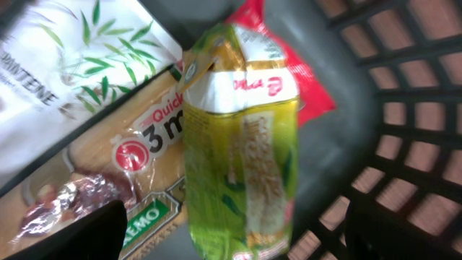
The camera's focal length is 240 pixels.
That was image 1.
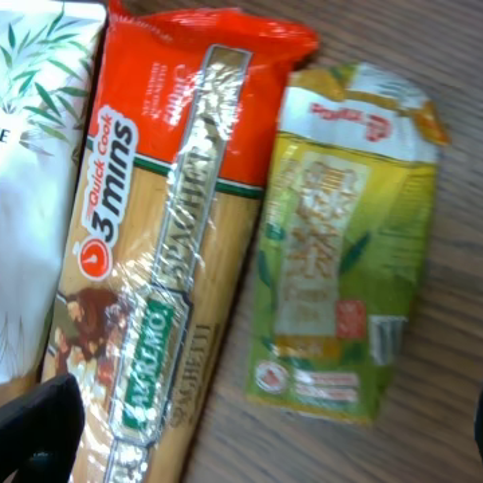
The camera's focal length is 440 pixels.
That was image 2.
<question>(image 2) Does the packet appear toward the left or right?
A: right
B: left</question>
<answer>A</answer>
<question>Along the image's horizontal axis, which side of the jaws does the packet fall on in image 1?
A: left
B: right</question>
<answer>A</answer>
